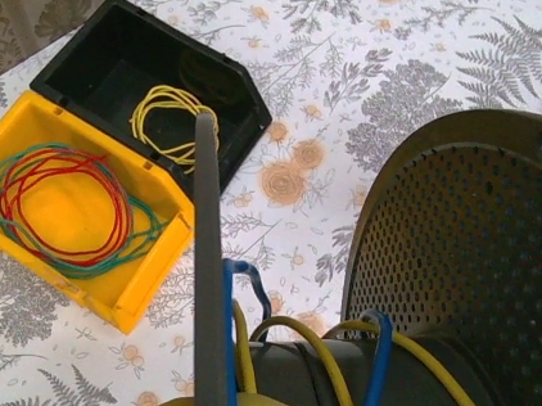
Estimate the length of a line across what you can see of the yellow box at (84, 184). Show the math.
True size ≈ 12.0 cm
Edge pixels: (30, 267), (114, 140)
Size in the image = √((114 − 30)² + (267 − 140)²) = 152 px
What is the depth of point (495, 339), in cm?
11.5
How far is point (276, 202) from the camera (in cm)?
48.3
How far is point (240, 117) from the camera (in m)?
0.485
